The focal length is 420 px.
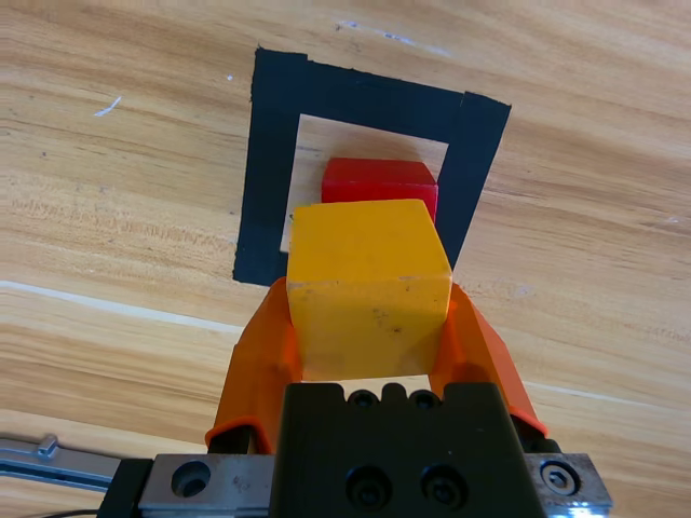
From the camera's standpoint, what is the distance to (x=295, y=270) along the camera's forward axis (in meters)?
0.114

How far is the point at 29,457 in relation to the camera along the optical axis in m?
0.253

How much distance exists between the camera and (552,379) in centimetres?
22.5

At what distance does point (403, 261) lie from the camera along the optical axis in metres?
0.114

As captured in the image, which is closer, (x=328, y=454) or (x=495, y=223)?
(x=328, y=454)

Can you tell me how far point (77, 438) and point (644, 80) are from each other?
34.8 cm

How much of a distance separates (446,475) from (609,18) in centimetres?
17.1

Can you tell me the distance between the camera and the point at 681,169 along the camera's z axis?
0.175 metres

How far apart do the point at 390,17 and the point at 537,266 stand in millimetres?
125

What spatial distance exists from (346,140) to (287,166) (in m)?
0.027

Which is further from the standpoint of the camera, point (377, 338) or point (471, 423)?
point (377, 338)

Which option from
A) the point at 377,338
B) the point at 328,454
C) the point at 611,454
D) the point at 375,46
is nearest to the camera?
the point at 328,454

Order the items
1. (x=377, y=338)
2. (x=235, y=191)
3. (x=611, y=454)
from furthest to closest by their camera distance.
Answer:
(x=611, y=454) > (x=235, y=191) > (x=377, y=338)

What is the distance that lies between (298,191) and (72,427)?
20.8cm

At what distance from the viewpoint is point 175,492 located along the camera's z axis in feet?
0.247

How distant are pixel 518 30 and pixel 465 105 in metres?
0.031

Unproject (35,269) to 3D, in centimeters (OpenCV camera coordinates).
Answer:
(-15.5, 0.1, 20.9)

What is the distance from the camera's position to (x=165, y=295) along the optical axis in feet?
0.696

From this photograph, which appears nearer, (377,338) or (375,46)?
(377,338)

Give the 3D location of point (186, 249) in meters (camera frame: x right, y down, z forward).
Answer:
(-0.076, -0.009, 0.201)

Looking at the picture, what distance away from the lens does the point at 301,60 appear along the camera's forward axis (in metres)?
0.164

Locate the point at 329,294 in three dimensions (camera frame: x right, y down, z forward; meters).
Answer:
(-0.004, 0.007, 0.111)

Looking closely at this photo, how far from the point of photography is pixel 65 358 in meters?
0.233
